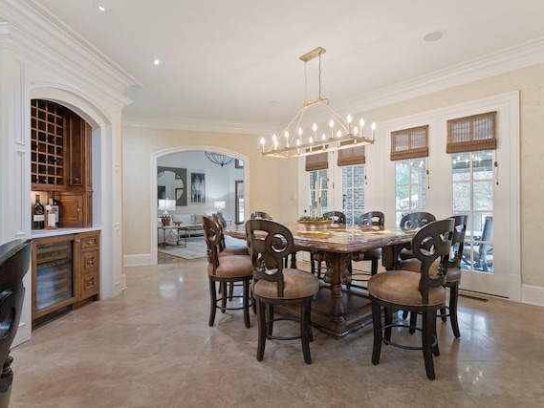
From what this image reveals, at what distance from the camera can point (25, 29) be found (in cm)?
252

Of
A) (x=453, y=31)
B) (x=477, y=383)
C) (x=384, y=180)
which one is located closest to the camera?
(x=477, y=383)

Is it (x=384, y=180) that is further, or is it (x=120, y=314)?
(x=384, y=180)

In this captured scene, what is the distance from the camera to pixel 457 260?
2306mm

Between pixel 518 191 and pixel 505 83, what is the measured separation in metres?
1.25

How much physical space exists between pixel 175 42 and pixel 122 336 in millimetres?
2844

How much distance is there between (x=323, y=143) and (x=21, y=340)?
10.5 feet

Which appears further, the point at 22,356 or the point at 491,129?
the point at 491,129

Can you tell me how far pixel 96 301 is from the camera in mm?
3512

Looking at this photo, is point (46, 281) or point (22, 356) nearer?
point (22, 356)

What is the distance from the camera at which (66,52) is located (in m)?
2.95

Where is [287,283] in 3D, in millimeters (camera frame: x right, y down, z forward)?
(112, 567, 2101)

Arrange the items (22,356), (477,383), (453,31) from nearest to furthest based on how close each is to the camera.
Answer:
(477,383) < (22,356) < (453,31)

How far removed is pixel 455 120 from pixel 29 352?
194 inches

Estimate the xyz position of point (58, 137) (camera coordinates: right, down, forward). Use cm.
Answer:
(-251, -79, 355)

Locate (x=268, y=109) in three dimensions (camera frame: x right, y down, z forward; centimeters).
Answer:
(-6, -168, 522)

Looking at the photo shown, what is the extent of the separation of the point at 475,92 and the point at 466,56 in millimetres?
469

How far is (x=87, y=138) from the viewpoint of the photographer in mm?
3558

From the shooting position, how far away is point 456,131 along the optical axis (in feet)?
12.0

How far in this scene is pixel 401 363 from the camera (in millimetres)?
2039

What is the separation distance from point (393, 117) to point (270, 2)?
2.70 metres

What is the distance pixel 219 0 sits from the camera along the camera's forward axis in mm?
2394

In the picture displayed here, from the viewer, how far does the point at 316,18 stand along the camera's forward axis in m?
2.61
